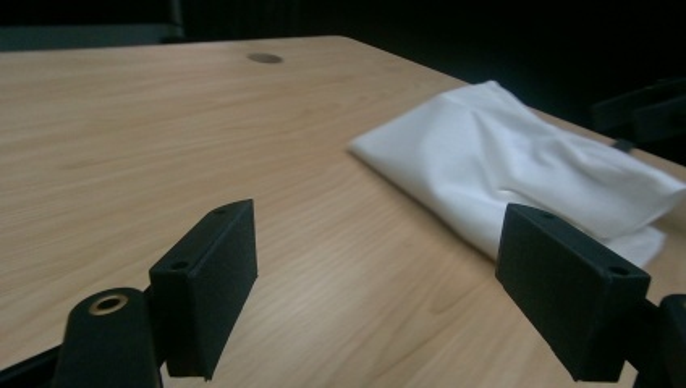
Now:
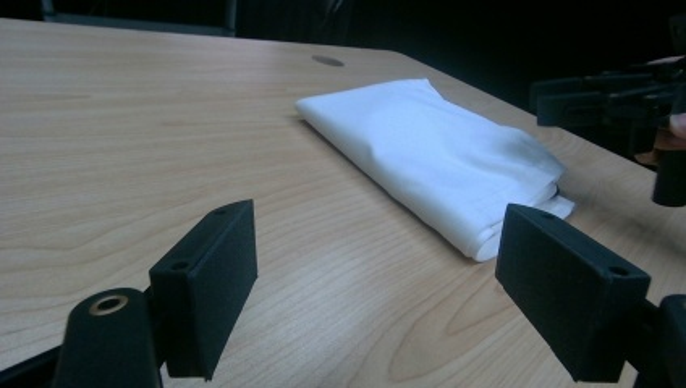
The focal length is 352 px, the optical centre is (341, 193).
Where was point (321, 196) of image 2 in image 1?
hidden
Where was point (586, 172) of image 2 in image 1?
hidden
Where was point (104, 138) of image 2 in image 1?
out of view
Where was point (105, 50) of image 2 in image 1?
[0, 82]
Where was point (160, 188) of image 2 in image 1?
[52, 252]
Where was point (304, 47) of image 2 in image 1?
[240, 45]
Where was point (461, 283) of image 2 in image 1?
[393, 310]
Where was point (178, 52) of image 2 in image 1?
[92, 72]
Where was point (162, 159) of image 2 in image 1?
[58, 213]
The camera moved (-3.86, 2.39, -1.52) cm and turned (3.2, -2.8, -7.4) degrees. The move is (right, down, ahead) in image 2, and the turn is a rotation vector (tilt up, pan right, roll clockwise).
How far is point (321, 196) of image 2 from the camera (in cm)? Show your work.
In image 1: hidden, so can't triangulate
Depth by eye ≈ 22.5 cm
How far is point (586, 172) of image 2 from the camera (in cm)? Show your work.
In image 1: hidden, so can't triangulate
Depth by eye ≈ 38.7 cm
